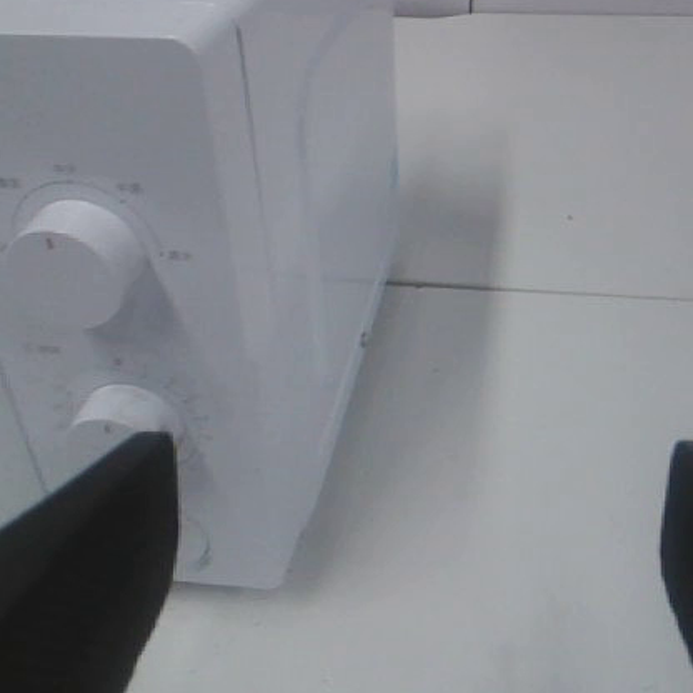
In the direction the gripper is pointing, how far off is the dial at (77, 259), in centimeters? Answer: About 14.3 cm, forward only.
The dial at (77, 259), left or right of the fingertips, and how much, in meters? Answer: 0.106 m to the left or so.
